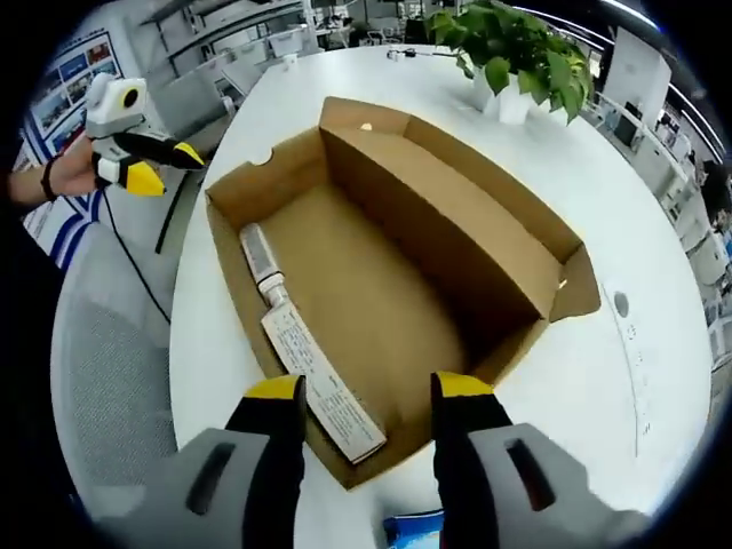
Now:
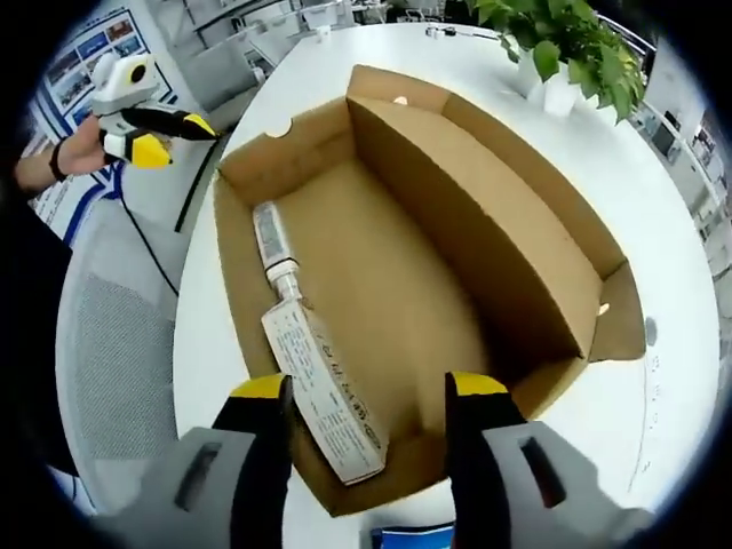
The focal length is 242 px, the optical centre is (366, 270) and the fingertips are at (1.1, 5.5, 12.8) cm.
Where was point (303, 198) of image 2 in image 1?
[284, 219]
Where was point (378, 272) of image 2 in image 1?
[356, 278]
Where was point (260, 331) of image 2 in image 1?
[261, 331]
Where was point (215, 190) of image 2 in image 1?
[208, 214]
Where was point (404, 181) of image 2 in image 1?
[373, 198]
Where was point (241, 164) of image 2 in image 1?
[229, 190]
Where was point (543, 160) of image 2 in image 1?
[499, 169]
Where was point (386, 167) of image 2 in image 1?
[357, 187]
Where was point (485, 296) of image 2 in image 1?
[451, 288]
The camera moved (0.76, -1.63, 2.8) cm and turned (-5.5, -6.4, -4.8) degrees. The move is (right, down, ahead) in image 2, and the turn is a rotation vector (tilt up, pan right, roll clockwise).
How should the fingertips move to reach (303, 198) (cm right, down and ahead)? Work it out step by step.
Same point in image 1: (284, 219)
Lens distortion: too large to triangulate
Estimated depth ≈ 25.9 cm
Right of the camera ≈ -7.2 cm
Down from the camera ≈ -8.2 cm
From the fingertips = (right, down, depth) - fingertips = (-7.2, -8.2, 25.9) - (1.1, 5.5, 12.8) = (-8.3, -13.7, 13.1) cm
Would the fingertips close on that exact spot? no
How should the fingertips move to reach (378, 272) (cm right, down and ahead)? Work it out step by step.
Same point in image 1: (356, 278)
Lens distortion: small
With the camera's turn undone = (356, 278) rotated by (5.5, 6.4, 4.8) degrees = (383, 255)
Disparity in y = 255 - 272 = -17 px
Pixels from centre = 255 - 270 = -15 px
Depth = (focal length * move down - pixels from centre * move ahead) / disparity = (242 * (-1.63) - (-15) * 2.8) / (-17) = (-394.46 - (-42)) / (-17) = -352.46 / (-17) = 20.7 cm
Right of the camera = (x - centre x) * depth / focal length = (378 - 366) * 20.7 / 242 = 1.0 cm
Down from the camera = (y - centre y) * depth / focal length = (272 - 270) * 20.7 / 242 = 0.2 cm
From the fingertips = (right, down, depth) - fingertips = (1.0, 0.2, 20.7) - (1.1, 5.5, 12.8) = (-0.1, -5.3, 7.9) cm
Would the fingertips close on that exact spot? no
